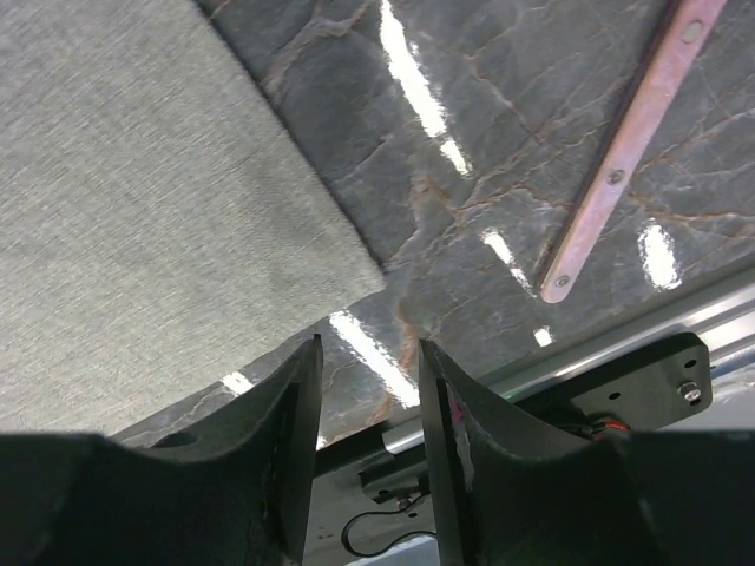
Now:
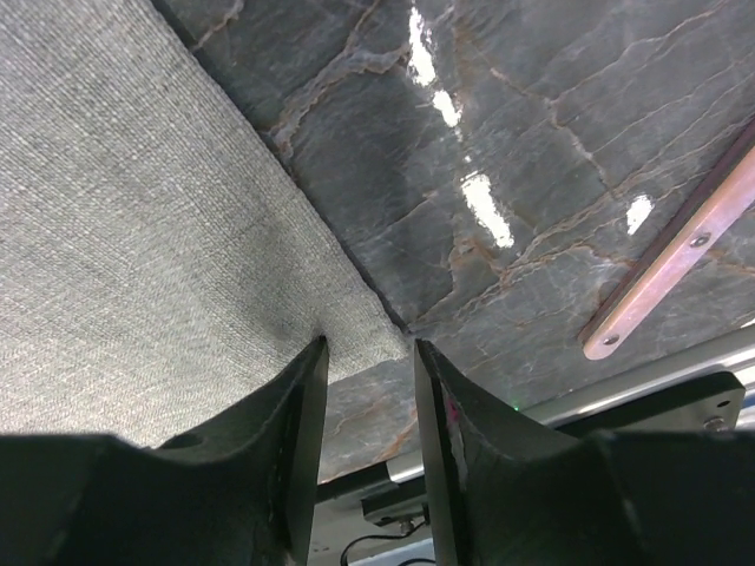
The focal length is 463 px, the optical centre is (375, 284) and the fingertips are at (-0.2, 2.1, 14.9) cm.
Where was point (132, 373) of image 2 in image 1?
[155, 303]
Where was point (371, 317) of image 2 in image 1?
[350, 248]
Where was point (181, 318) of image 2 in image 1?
[195, 245]
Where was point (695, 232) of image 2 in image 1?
[609, 170]
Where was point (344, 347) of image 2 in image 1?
[330, 283]
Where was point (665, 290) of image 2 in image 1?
[599, 227]
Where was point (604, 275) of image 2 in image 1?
[547, 218]
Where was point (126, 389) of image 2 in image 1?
[150, 321]
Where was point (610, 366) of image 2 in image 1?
[572, 317]
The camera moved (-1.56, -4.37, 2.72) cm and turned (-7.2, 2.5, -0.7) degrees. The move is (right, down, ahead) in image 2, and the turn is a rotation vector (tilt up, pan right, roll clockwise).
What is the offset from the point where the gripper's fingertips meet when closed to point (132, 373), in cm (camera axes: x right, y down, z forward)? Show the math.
Same point in image 1: (155, 303)
Lens distortion: small
Without the rotation = (155, 303) rotated by (7.2, -2.5, 0.7) degrees = (129, 242)
Parallax in y = 242 − 373 = -131 px
Pixels from centre = 242 − 284 = -42 px
Depth = (focal length × move down − pixels from centre × move ahead) ÷ parallax = (463 × (-4.37) − (-42) × 2.72) ÷ (-131) = (-2023.31 − (-114.24)) ÷ (-131) = -1909.07 ÷ (-131) = 14.6 cm
Right of the camera = (x − centre x) × depth ÷ focal length = (132 − 375) × 14.6 ÷ 463 = -7.7 cm
Down from the camera = (y − centre y) × depth ÷ focal length = (373 − 284) × 14.6 ÷ 463 = 2.8 cm
Offset = (right, down, depth) − fingertips = (-7.7, 2.8, 14.6) − (-0.2, 2.1, 14.9) = (-7.5, 0.7, -0.3) cm
If I closed now, would that point be between the fingertips? no
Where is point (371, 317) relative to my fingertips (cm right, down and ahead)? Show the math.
Same point in image 1: (350, 248)
Lens distortion: small
Without the rotation = (350, 248) rotated by (7.2, -2.5, 0.7) degrees = (330, 188)
Parallax in y = 188 − 317 = -129 px
Pixels from centre = 188 − 284 = -96 px
Depth = (focal length × move down − pixels from centre × move ahead) ÷ parallax = (463 × (-4.37) − (-96) × 2.72) ÷ (-129) = (-2023.31 − (-261.12)) ÷ (-129) = -1762.19 ÷ (-129) = 13.7 cm
Right of the camera = (x − centre x) × depth ÷ focal length = (371 − 375) × 13.7 ÷ 463 = -0.1 cm
Down from the camera = (y − centre y) × depth ÷ focal length = (317 − 284) × 13.7 ÷ 463 = 1.0 cm
Offset = (right, down, depth) − fingertips = (-0.1, 1.0, 13.7) − (-0.2, 2.1, 14.9) = (0.1, -1.1, -1.2) cm
If I closed now, would that point be between the fingertips? maybe
